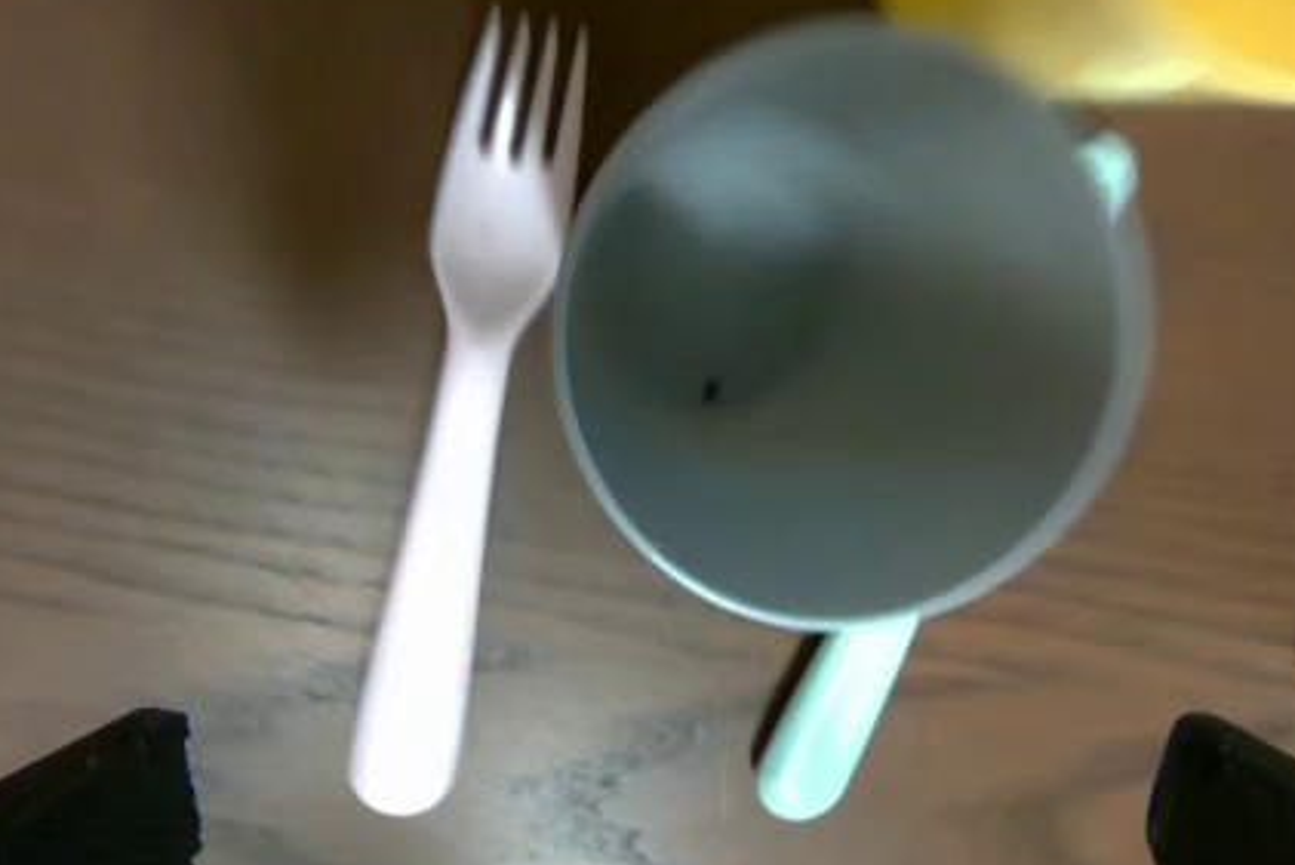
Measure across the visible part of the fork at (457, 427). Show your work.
Physical span ≈ 14.2 cm
Edge pixels: (379, 812), (516, 139)
Apparent span = √((516 - 379)² + (812 - 139)²) = 687 px
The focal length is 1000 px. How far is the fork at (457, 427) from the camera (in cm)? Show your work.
Distance from the camera = focal length × physical span / apparent span = 1000 × 14.2 / 687 = 20.7 cm
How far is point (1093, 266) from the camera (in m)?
0.129
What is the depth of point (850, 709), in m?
0.223
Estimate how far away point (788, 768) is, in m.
0.223
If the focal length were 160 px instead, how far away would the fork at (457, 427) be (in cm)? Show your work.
Distance from the camera = focal length × physical span / apparent span = 160 × 14.2 / 687 = 3.3 cm
